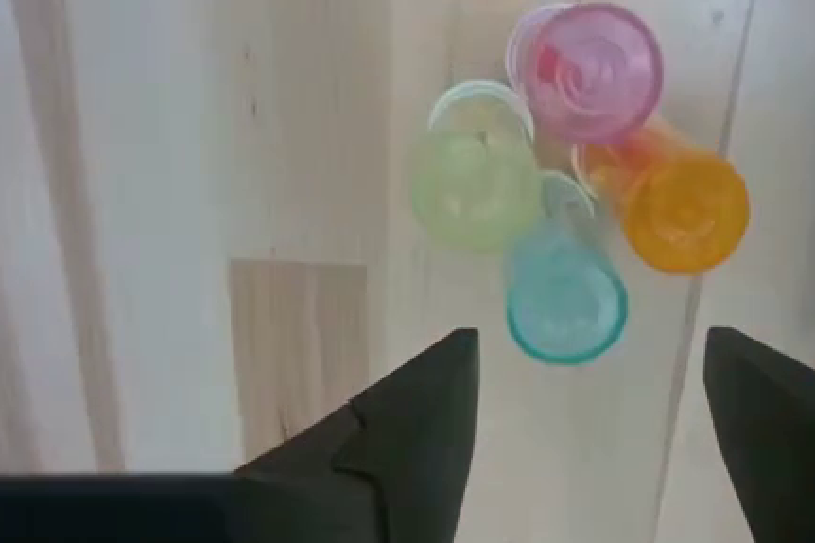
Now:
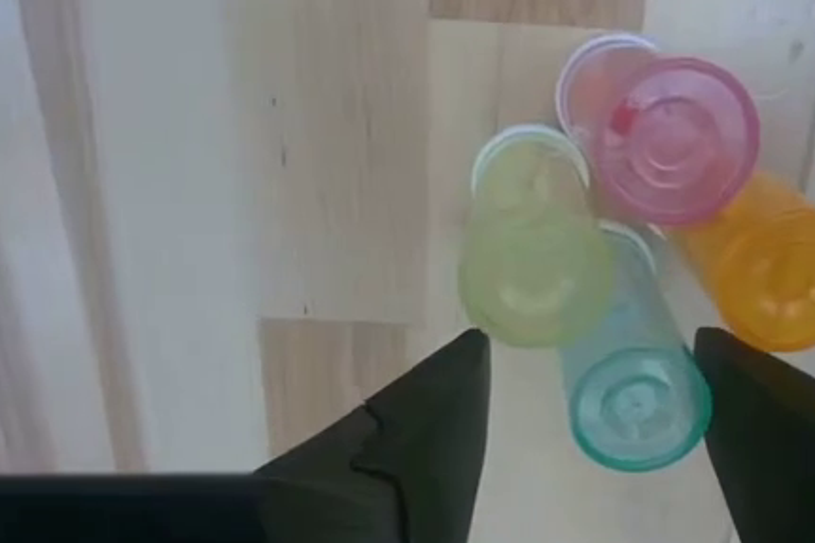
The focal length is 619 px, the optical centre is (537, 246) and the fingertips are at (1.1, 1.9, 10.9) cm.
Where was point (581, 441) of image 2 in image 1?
[517, 337]
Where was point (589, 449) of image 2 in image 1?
[523, 344]
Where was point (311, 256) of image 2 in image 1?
[279, 201]
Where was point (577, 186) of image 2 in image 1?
[523, 137]
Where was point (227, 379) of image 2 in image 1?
[198, 318]
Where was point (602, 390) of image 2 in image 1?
[533, 290]
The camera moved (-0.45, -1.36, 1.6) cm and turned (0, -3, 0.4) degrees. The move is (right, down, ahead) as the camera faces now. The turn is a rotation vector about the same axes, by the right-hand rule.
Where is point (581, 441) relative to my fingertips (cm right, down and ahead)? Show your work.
Match in image 1: (517, 337)
Lens distortion: small
Without the rotation = (517, 337) rotated by (0, 3, -0.4) degrees = (550, 337)
Parallax in y = 337 − 441 = -104 px
Pixels from centre = 337 − 246 = 91 px
Depth = (focal length × move down − pixels from centre × move ahead) / parallax = (619 × (-1.36) − 91 × 1.6) / (-104) = (-841.84 − 145.6) / (-104) = -987.44 / (-104) = 9.5 cm
Right of the camera = (x − centre x) × depth / focal length = (581 − 537) × 9.5 / 619 = 0.7 cm
Down from the camera = (y − centre y) × depth / focal length = (441 − 246) × 9.5 / 619 = 3.0 cm
From the fingertips = (right, down, depth) − fingertips = (0.7, 3.0, 9.5) − (1.1, 1.9, 10.9) = (-0.4, 1.1, -1.4) cm
Between the fingers? yes
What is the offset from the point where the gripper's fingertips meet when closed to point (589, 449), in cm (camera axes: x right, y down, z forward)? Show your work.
Match in image 1: (523, 344)
Lens distortion: small
Without the rotation = (523, 344) rotated by (0, 3, -0.4) degrees = (556, 344)
Parallax in y = 344 − 449 = -105 px
Pixels from centre = 344 − 246 = 98 px
Depth = (focal length × move down − pixels from centre × move ahead) / parallax = (619 × (-1.36) − 98 × 1.6) / (-105) = (-841.84 − 156.8) / (-105) = -998.64 / (-105) = 9.5 cm
Right of the camera = (x − centre x) × depth / focal length = (589 − 537) × 9.5 / 619 = 0.8 cm
Down from the camera = (y − centre y) × depth / focal length = (449 − 246) × 9.5 / 619 = 3.1 cm
From the fingertips = (right, down, depth) − fingertips = (0.8, 3.1, 9.5) − (1.1, 1.9, 10.9) = (-0.3, 1.2, -1.4) cm
Between the fingers? yes
